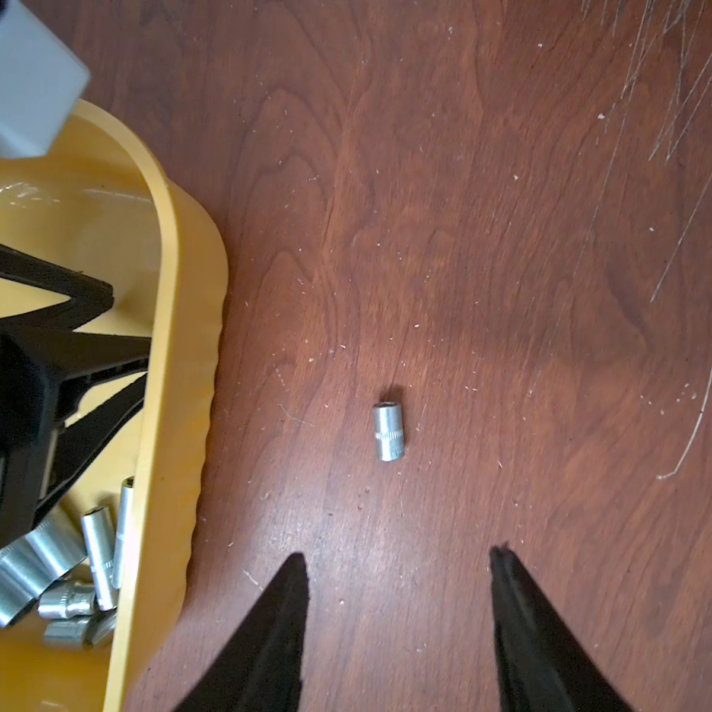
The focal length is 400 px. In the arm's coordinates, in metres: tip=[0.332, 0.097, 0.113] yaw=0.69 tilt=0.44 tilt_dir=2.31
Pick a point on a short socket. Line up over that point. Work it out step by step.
Short socket: pixel (385, 411)
Spot straight below the gripper: (414, 455)
Error right in the image ≈ -0.014 m
Error up in the image ≈ 0.022 m
Image right, in the arm's axes = (cos(yaw), sin(yaw)) = (cos(0.69), sin(0.69)) = (0.771, 0.637)
Image up, in the arm's axes = (-sin(yaw), cos(yaw)) = (-0.637, 0.771)
Move = error right · image right + error up · image up = -0.014 · (0.771, 0.637) + 0.022 · (-0.637, 0.771) = (-0.025, 0.008) m
New position = tip + move = (0.332, 0.097) + (-0.025, 0.008) = (0.307, 0.105) m
Length of the move = √((-0.025)² + 0.008²) = 0.026 m
Lined up before moving (within 0.02 m)? 0.026 ≥ 0.02, so no
